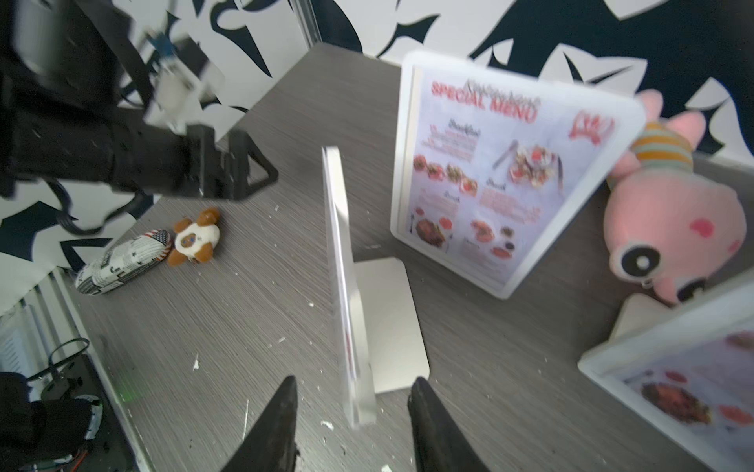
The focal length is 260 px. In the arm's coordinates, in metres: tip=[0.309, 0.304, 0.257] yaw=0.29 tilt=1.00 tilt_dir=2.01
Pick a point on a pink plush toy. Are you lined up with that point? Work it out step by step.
Pink plush toy: at (674, 220)
Going straight down, the gripper lands at: (412, 395)
Error right in the image ≈ 0.261 m
Error up in the image ≈ 0.135 m
Image right, in the arm's axes = (cos(yaw), sin(yaw)) = (cos(0.29), sin(0.29)) = (0.958, 0.286)
Image up, in the arm's axes = (-sin(yaw), cos(yaw)) = (-0.286, 0.958)
Move = error right * image right + error up * image up = 0.261 * (0.958, 0.286) + 0.135 * (-0.286, 0.958) = (0.211, 0.204) m
Goal = tip + move = (0.309, 0.304) + (0.211, 0.204) = (0.520, 0.508) m
Distance to move = sqrt(0.211^2 + 0.204^2) = 0.293 m
Lined up (within 0.02 m)? 0.293 >= 0.02, so no
